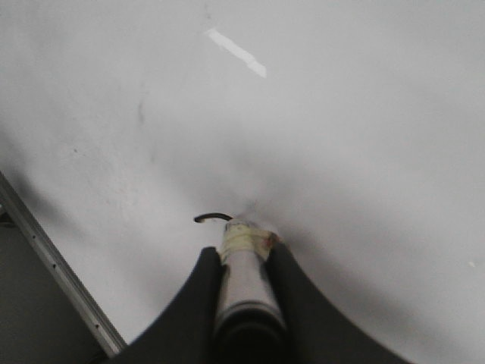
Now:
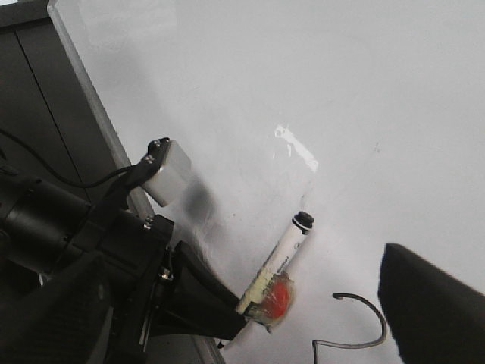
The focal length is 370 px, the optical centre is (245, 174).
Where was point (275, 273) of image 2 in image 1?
moved
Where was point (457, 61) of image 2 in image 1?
out of view
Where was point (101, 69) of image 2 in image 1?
out of view
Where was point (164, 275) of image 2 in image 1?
moved
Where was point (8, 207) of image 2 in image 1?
moved
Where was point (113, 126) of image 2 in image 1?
out of view
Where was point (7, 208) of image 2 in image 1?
moved
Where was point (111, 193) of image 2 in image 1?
moved
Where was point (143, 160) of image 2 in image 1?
moved
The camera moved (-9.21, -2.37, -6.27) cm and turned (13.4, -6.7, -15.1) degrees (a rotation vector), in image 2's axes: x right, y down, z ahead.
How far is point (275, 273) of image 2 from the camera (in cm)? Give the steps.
Same point in image 1: it moved, so can't triangulate
Estimated depth: about 28.6 cm
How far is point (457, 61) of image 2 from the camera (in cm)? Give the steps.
Same point in image 1: out of view, so can't triangulate
Estimated depth: about 25.8 cm
